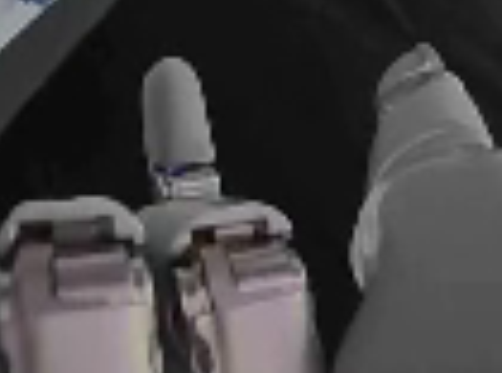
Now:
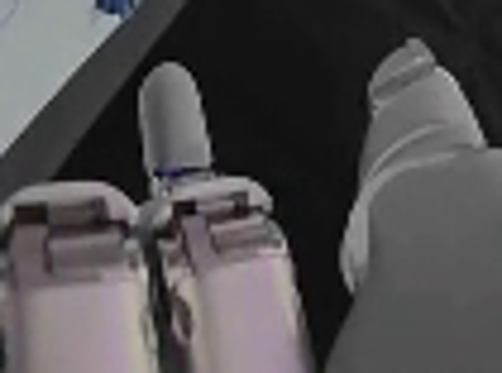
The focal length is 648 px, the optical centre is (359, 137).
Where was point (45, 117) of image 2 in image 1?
out of view
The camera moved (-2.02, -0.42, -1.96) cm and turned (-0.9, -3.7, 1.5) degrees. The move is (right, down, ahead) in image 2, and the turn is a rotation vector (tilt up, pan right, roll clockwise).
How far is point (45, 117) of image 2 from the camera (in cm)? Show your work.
In image 1: out of view, so can't triangulate
Estimated depth ~ 36.9 cm
